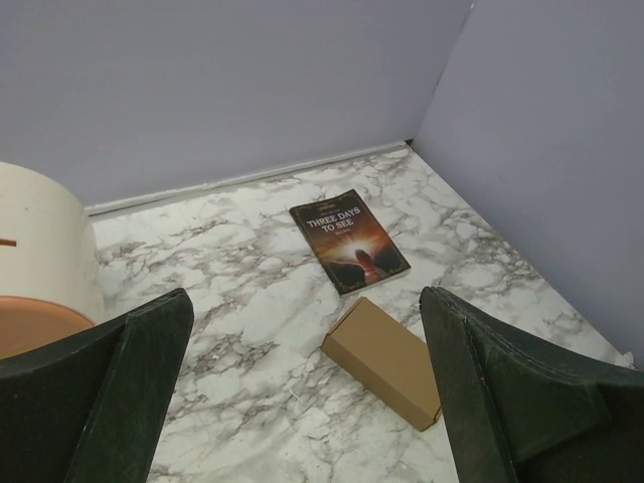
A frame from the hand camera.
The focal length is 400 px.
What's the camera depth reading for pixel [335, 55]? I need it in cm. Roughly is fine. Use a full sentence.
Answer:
The camera is separated from pixel [335, 55] by 71 centimetres.
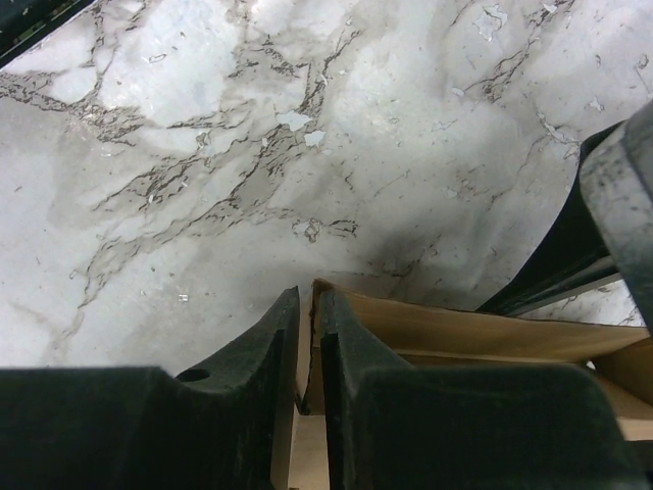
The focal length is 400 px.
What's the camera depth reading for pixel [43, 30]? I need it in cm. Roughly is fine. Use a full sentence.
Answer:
The camera is separated from pixel [43, 30] by 14 centimetres.
